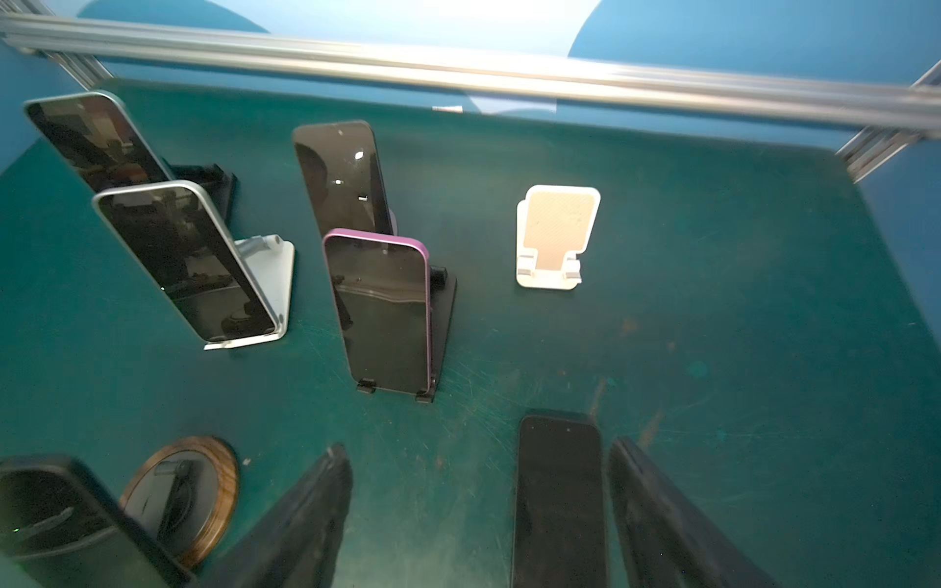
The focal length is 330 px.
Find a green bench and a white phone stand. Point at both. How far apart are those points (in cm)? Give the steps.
Green bench: at (713, 356), depth ~ 32.0 cm
White phone stand: at (557, 236), depth ~ 32.2 cm
Offset across the image ~ 18.6 cm
Depth offset = 32.2 - 32.0 = 0.2 cm
Distance = sqrt(offset across the image**2 + depth offset**2) = sqrt(18.6**2 + 0.2**2) = 18.6 cm
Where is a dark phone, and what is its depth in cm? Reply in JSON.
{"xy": [560, 499], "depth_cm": 26.6}
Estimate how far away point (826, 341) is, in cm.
32.5
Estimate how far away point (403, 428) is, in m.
0.297
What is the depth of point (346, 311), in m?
0.253
